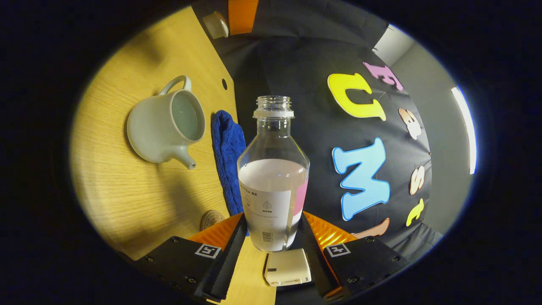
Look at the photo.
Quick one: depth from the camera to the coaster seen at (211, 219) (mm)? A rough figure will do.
Roughly 199 mm
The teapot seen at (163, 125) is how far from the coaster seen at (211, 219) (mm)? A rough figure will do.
Roughly 190 mm
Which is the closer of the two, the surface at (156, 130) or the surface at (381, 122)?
The surface at (156, 130)
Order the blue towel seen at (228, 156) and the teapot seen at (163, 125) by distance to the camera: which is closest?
The teapot
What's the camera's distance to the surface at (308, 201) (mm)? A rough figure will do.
Roughly 526 mm
